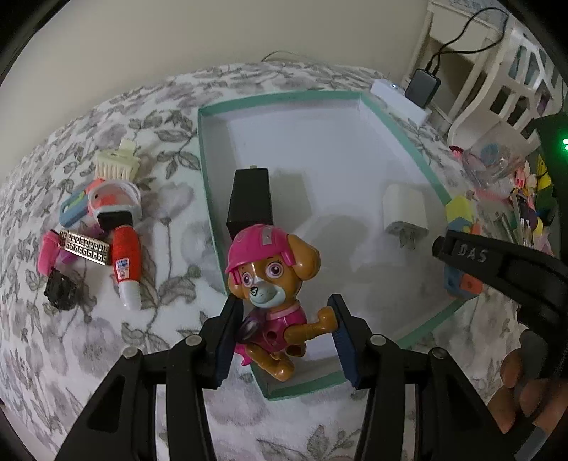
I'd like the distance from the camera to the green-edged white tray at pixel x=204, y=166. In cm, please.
18.6
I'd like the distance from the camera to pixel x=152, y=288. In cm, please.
15.8
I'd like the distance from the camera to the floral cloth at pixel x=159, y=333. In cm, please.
14.4
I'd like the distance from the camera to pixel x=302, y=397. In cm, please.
13.2
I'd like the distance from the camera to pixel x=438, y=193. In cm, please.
19.1
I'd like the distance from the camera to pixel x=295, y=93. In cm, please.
23.2
